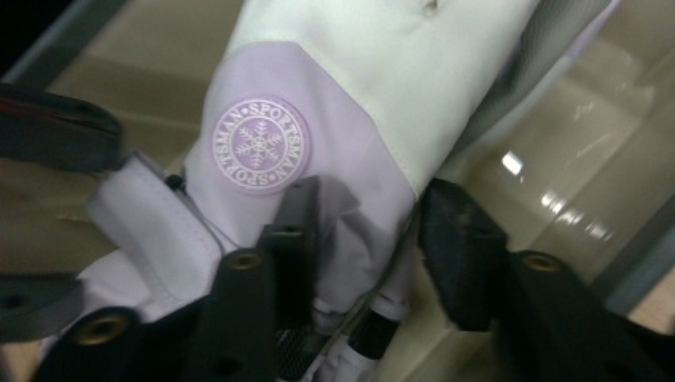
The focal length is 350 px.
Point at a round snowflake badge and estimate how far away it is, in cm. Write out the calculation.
Pixel: (261, 150)
Edge pixels: (214, 144), (308, 144)
Size in pixels = 308 - 214 = 94 px
Physical size ~ 2.9 cm
Distance from the camera = focal length * physical size / size in pixels = 350 * 2.9 / 94 = 10.8 cm
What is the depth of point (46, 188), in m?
0.161
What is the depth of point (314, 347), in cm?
8.4
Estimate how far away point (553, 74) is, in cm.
16.4
